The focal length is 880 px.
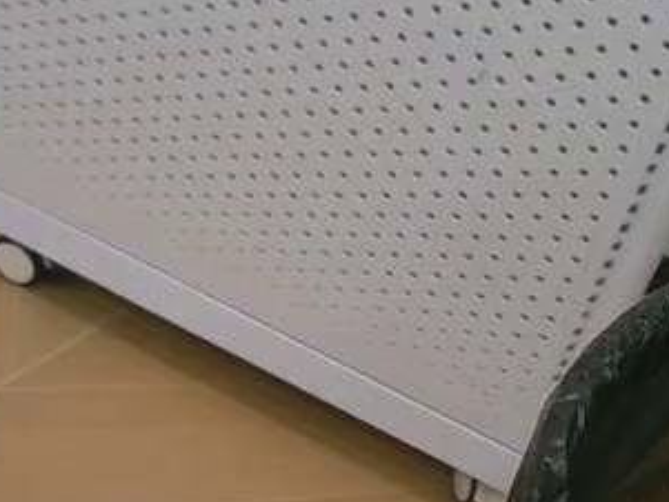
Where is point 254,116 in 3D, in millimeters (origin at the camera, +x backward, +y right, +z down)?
(-641, -53, -91)

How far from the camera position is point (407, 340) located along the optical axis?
25.50 inches

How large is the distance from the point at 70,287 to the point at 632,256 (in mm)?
539

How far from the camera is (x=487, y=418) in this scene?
638 millimetres

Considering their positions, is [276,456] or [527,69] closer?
[527,69]

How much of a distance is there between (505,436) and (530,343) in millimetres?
85

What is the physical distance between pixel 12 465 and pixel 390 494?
0.288 meters

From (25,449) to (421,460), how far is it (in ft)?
1.034

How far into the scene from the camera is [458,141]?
1.858ft

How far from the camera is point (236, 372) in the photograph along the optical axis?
809mm

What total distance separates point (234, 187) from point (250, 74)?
0.288 ft

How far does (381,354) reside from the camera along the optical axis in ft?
2.182

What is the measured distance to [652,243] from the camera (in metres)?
0.551

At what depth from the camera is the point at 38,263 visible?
845 mm

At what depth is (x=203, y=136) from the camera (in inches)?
26.49

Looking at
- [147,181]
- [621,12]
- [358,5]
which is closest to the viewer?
[621,12]

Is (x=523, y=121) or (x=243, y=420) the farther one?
(x=243, y=420)

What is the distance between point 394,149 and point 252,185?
0.125m

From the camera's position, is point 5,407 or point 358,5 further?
point 5,407

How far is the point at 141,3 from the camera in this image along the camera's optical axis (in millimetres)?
655

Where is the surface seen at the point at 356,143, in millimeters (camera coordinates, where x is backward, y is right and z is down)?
(-606, 17, -71)

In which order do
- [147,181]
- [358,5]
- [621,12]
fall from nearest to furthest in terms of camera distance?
[621,12] → [358,5] → [147,181]

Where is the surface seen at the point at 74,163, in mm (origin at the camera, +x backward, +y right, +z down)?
(-754, -204, -67)
